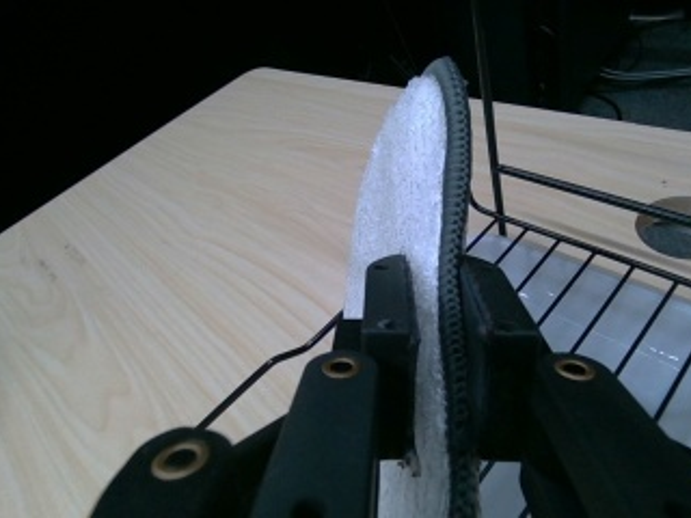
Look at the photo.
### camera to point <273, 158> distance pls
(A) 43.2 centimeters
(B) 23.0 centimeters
A

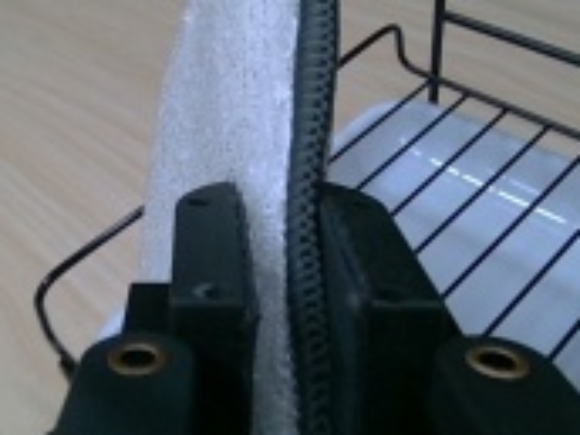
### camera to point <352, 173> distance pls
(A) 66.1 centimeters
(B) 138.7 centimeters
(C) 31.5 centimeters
C

